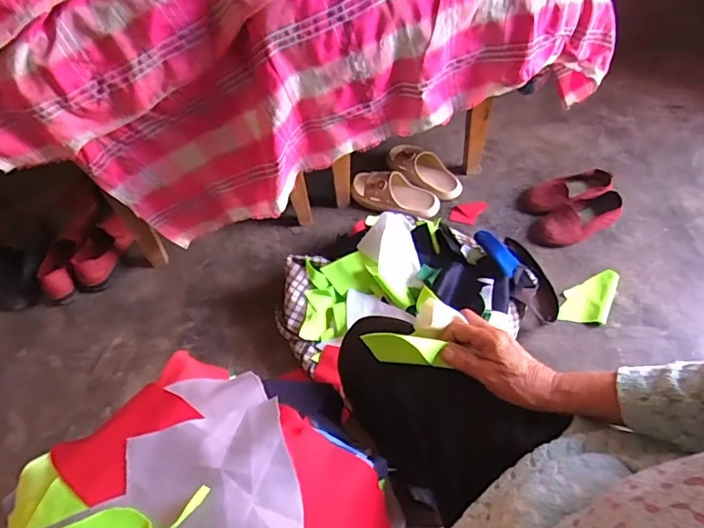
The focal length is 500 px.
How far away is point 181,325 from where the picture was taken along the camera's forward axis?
3.568 ft

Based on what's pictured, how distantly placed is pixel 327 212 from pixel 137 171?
43.8 cm

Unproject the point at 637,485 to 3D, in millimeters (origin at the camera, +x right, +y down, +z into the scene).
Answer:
(172, 133, 296)

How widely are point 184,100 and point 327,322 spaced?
472mm

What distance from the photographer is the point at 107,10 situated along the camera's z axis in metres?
0.746

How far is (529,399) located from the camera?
47.2 cm

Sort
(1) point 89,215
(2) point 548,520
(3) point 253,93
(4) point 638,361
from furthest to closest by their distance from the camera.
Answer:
(1) point 89,215, (4) point 638,361, (3) point 253,93, (2) point 548,520

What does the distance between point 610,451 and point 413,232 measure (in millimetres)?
656

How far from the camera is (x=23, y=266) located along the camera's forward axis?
117.5 centimetres

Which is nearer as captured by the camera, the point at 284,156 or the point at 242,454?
the point at 242,454

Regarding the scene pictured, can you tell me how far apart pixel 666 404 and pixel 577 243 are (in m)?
0.746

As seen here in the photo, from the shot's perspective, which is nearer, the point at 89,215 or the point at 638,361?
the point at 638,361

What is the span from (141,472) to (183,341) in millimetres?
670

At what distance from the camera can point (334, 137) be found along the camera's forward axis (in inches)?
35.52

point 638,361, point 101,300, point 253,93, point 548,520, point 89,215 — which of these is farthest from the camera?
point 89,215

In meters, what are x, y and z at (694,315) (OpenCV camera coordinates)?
(0.695, 0.103, 0.980)

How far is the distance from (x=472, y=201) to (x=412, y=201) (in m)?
0.154

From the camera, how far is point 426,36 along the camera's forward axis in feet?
2.518

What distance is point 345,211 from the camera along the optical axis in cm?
122.0

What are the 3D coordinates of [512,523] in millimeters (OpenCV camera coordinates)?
(129, 208, 401)

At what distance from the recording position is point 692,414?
0.412 m

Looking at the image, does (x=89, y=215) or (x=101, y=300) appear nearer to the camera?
(x=101, y=300)

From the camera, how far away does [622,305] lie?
101.1 cm
